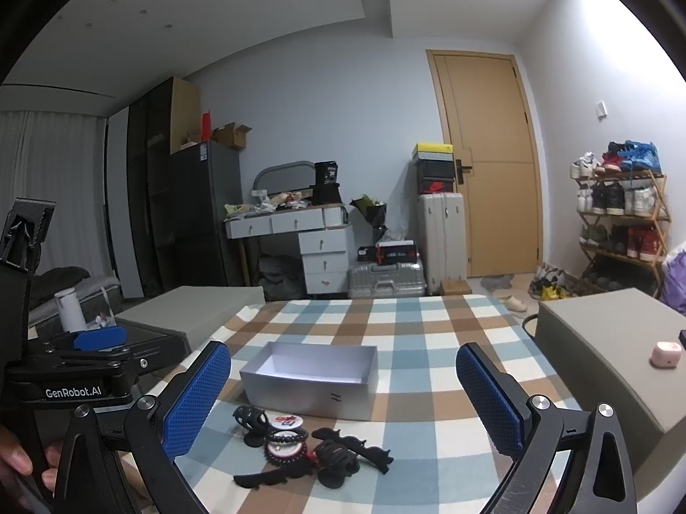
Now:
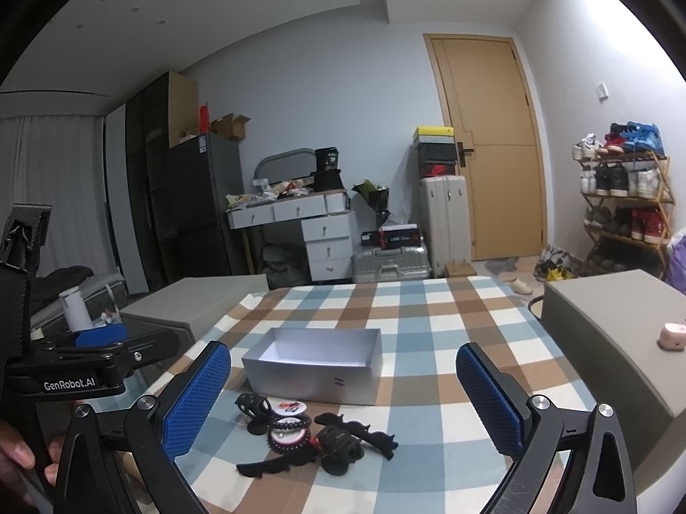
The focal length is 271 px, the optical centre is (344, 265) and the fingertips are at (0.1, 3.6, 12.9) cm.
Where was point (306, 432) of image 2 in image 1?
[303, 446]
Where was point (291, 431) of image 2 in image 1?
[288, 445]
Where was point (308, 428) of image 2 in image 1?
[304, 442]
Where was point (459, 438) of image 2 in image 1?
[453, 453]
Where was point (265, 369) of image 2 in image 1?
[262, 382]
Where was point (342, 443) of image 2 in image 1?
[338, 457]
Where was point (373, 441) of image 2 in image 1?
[369, 456]
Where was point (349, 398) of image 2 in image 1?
[345, 413]
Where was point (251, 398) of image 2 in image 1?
[248, 411]
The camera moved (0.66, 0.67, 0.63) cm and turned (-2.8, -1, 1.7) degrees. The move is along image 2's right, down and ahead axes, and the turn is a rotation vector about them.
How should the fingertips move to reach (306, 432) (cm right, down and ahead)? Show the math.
In image 1: (303, 446)
Lens distortion: too large to triangulate
Depth ≈ 26.5 cm
Right of the camera ≈ -4.4 cm
Down from the camera ≈ 19.1 cm
Offset = (right, down, depth) - fingertips = (-4.4, 19.1, 26.5) - (0.1, 3.6, 12.9) = (-4.5, 15.5, 13.6) cm
If I closed now, would that point be between the fingertips? no
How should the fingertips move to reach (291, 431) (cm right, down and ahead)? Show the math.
In image 1: (288, 445)
Lens distortion: too large to triangulate
Depth ≈ 26.4 cm
Right of the camera ≈ -6.1 cm
Down from the camera ≈ 19.1 cm
Offset = (right, down, depth) - fingertips = (-6.1, 19.1, 26.4) - (0.1, 3.6, 12.9) = (-6.2, 15.5, 13.5) cm
If I closed now, would that point be between the fingertips? no
